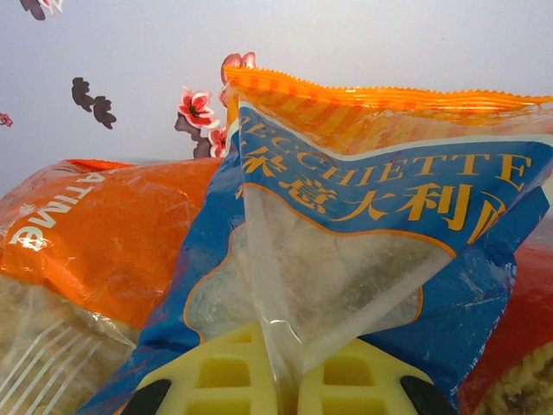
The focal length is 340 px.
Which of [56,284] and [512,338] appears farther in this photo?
[56,284]

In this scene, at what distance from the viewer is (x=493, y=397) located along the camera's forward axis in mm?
137

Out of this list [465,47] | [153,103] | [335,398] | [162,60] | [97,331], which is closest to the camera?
[335,398]

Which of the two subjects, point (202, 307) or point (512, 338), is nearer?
point (202, 307)

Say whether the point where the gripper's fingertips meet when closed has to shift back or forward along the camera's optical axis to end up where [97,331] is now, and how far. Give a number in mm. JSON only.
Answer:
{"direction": "forward", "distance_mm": 74}

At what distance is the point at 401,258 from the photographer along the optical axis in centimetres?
10.1

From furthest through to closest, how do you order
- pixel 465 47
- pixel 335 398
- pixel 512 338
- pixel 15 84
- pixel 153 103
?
pixel 15 84 → pixel 153 103 → pixel 465 47 → pixel 512 338 → pixel 335 398

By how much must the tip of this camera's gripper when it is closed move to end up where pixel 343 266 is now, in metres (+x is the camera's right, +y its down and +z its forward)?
(0.017, -0.020, 0.003)

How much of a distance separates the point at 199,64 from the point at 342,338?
13.23 inches

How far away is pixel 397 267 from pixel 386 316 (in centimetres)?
1.6

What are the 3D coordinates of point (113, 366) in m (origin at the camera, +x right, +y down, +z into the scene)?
(-0.078, 0.074, 0.156)

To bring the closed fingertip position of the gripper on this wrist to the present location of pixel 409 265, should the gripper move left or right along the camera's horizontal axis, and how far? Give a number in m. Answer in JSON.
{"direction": "right", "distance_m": 0.037}

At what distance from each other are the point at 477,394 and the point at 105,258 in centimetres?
19.0

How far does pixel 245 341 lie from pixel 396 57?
0.945ft

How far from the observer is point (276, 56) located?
1.049 ft

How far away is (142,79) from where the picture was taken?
1.228ft

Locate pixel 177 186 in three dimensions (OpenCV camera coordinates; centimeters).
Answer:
(-6.8, -1.5, 22.7)

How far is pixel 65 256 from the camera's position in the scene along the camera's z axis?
179 mm

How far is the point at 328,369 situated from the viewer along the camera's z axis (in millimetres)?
70

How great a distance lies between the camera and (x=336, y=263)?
0.097 meters

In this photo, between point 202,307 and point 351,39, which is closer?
point 202,307

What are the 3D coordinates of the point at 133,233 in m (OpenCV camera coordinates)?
(-0.085, 0.015, 0.195)

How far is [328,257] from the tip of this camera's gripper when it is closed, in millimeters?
26

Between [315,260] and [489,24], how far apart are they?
0.273 metres

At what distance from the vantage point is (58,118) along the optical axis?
0.441 m

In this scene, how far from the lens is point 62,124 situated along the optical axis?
44.5cm
